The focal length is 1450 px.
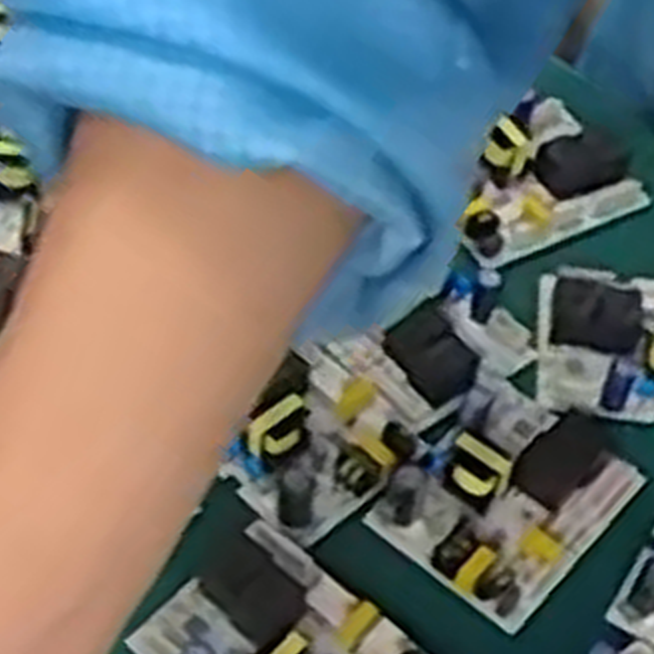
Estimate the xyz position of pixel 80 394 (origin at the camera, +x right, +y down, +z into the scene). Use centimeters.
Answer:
(-5.4, 1.5, 31.6)

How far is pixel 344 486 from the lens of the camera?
49.0cm

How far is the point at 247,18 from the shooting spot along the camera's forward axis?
30.8 cm

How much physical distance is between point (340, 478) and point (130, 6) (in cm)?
22.2

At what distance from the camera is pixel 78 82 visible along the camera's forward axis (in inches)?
12.27

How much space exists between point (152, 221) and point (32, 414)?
49 mm

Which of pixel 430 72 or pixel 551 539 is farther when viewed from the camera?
pixel 551 539

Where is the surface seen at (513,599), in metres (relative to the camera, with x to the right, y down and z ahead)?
(0.061, 0.088, 0.471)

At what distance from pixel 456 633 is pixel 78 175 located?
21.4 centimetres

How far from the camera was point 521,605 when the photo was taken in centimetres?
47.2

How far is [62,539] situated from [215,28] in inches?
4.53

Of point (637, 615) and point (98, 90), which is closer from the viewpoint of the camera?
point (98, 90)

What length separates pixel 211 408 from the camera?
33.3 centimetres

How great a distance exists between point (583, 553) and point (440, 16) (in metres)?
0.23

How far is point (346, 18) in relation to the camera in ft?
1.03

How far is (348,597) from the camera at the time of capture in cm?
46.3

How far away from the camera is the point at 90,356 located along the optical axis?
12.40 inches

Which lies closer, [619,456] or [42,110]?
[42,110]

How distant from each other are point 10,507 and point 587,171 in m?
0.34

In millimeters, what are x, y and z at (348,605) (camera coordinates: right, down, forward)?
(7, 89, 461)

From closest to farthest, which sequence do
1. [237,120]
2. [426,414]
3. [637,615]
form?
[237,120] < [637,615] < [426,414]

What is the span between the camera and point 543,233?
0.57 metres

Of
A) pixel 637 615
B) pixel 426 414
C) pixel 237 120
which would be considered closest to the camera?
pixel 237 120
